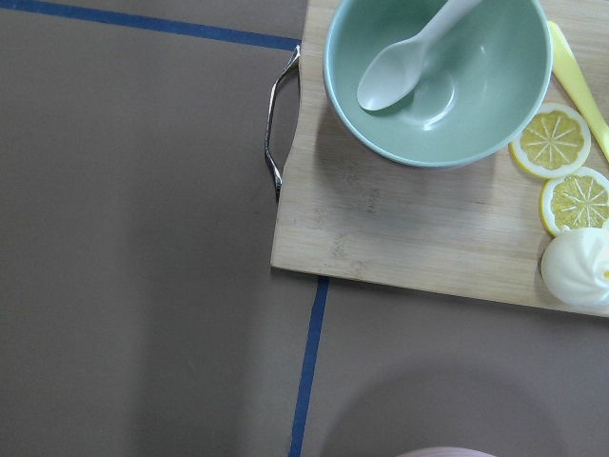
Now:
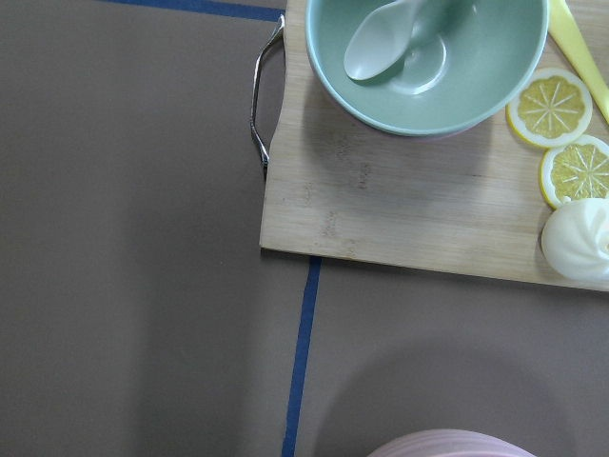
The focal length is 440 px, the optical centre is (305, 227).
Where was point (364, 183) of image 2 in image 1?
[373, 207]
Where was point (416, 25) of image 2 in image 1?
[427, 60]
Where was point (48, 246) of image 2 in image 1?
[64, 259]
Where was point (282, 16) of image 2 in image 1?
[297, 47]
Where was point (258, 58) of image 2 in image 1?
[273, 86]
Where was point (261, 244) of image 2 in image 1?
[272, 263]
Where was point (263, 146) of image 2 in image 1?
[276, 169]
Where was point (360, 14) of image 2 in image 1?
[373, 49]
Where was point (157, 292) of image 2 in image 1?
[170, 307]
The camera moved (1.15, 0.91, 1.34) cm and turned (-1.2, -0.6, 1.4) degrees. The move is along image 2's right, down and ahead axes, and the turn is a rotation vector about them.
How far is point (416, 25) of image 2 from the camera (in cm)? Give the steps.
Match in image 1: (427, 60)
Lens distortion: small
With the camera's turn undone = (427, 60) rotated by (1.2, 0.6, -1.4) degrees = (429, 46)
Disparity in y = 46 - 25 = 21 px
Pixels from centre = 46 - 227 = -181 px
Depth = (focal length * move down - pixels from centre * move ahead) / disparity = (440 * 0.91 - (-181) * 1.34) / 21 = (400.4 - (-242.54)) / 21 = 642.94 / 21 = 30.6 cm
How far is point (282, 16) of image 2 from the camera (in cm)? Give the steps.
Match in image 1: (297, 47)
Lens distortion: small
With the camera's turn undone = (297, 47) rotated by (1.2, 0.6, -1.4) degrees = (297, 36)
Disparity in y = 36 - 16 = 20 px
Pixels from centre = 36 - 227 = -191 px
Depth = (focal length * move down - pixels from centre * move ahead) / disparity = (440 * 0.91 - (-191) * 1.34) / 20 = (400.4 - (-255.94)) / 20 = 656.34 / 20 = 32.8 cm
